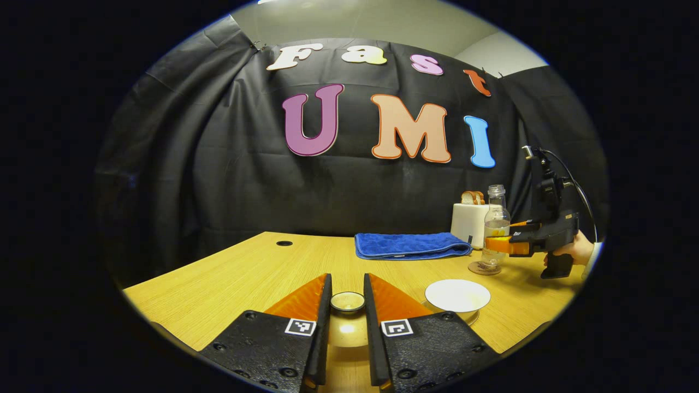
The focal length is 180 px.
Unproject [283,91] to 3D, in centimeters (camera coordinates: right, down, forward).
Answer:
(-29.1, -55.1, 61.1)

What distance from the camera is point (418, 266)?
0.36m

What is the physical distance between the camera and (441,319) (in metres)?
0.06

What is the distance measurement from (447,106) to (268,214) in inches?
37.31

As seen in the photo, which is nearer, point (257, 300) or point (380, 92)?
point (257, 300)

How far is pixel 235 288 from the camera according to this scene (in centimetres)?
20.8

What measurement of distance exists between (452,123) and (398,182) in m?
0.41

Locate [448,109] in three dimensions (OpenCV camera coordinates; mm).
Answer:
(458, -463, 596)

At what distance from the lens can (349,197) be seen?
2.092ft

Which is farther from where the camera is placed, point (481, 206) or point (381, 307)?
point (481, 206)

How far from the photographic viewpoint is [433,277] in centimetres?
29.4

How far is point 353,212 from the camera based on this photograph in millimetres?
641

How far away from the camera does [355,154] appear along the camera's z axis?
0.62 meters

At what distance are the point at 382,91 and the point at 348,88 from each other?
0.15 m

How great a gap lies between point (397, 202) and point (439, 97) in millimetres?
598

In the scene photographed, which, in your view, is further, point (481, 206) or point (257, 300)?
point (481, 206)

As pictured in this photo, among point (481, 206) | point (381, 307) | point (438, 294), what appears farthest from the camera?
point (481, 206)

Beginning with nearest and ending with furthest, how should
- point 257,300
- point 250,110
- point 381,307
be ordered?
point 381,307
point 257,300
point 250,110

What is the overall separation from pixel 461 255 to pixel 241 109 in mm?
992

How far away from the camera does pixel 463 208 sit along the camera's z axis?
1.706 ft

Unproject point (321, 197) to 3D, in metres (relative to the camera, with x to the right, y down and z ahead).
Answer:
(-0.095, -0.009, 0.642)

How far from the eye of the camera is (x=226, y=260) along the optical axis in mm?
309

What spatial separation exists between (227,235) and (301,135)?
1.731 ft
